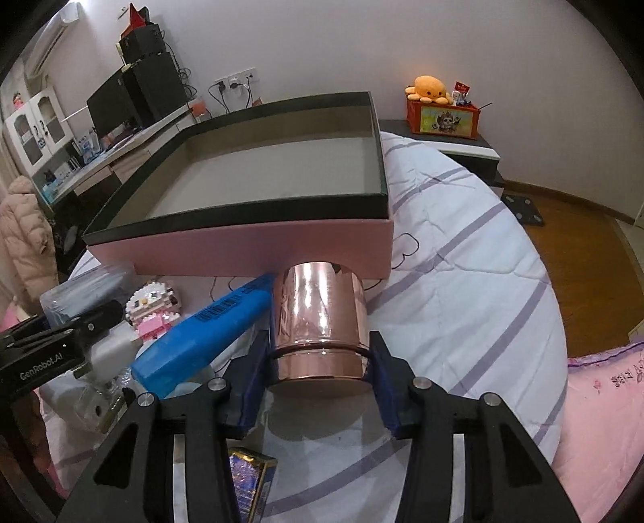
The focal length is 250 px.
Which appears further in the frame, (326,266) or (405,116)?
(405,116)

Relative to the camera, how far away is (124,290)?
0.506 ft

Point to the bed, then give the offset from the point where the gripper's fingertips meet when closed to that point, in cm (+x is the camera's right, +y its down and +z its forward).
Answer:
(463,282), offset (8.7, -3.3, 0.3)

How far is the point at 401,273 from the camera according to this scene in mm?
144

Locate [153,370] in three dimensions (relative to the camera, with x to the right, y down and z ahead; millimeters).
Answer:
(-66, 38, 79)

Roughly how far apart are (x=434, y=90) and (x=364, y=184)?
3.229 feet

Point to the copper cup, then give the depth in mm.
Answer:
[320, 322], 94 mm

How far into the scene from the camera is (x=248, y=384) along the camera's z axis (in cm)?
7.6

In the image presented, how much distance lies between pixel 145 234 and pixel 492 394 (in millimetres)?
211

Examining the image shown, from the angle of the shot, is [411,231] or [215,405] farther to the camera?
[411,231]

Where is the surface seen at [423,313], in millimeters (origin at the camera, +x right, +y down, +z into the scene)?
(58, 21, 126)

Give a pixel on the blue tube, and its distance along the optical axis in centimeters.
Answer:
(205, 342), 10.0 centimeters

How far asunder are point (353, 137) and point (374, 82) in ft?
3.38

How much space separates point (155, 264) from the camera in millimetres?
171

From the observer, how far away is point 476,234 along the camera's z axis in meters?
0.15

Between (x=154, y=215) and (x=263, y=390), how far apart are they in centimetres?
26.2

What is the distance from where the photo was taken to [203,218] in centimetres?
12.7

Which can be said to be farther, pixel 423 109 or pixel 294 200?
pixel 423 109

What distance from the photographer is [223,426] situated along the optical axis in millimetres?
61

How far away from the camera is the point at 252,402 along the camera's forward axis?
0.07m
